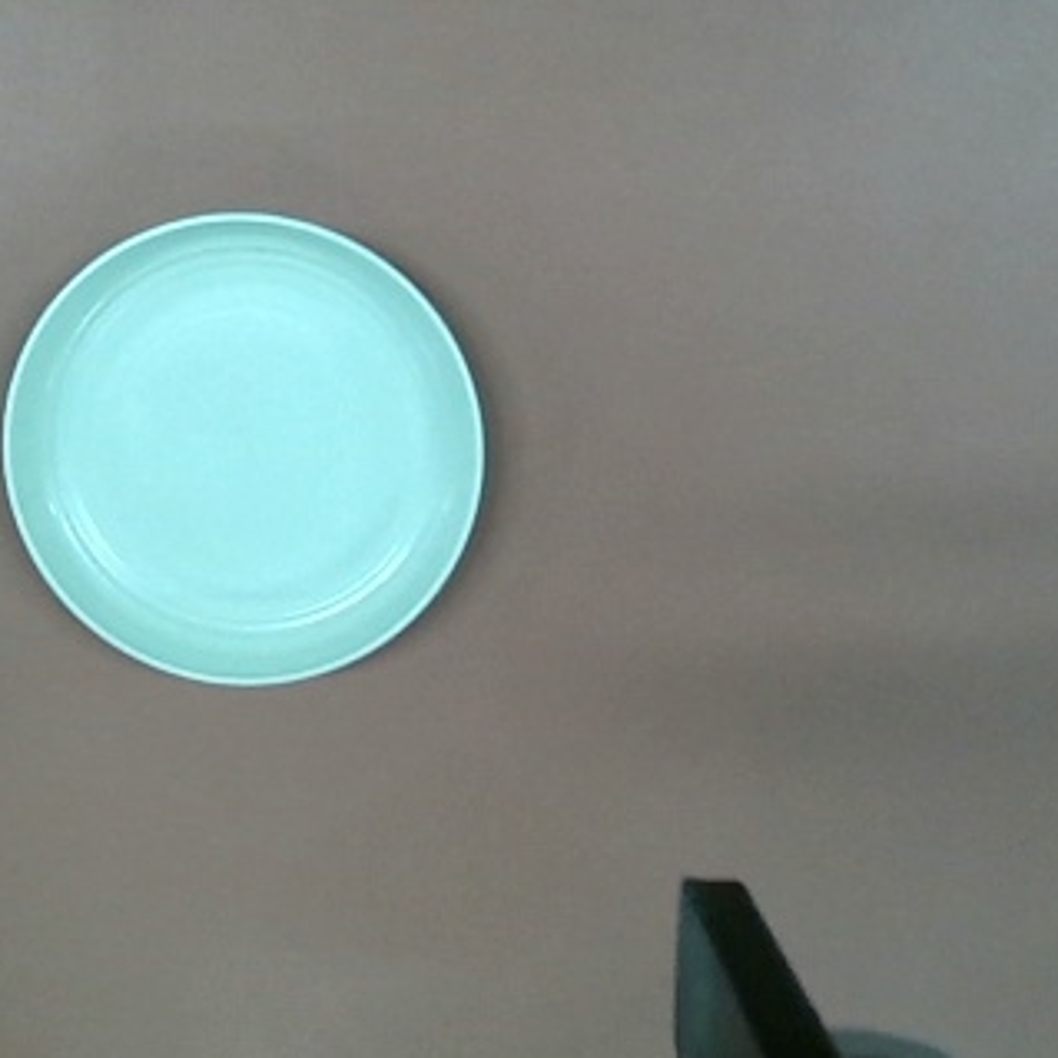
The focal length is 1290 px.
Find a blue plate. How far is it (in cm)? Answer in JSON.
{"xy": [243, 426], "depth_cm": 54.9}
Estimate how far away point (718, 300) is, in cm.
54.0
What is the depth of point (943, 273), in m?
0.536
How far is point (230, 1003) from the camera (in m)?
0.603
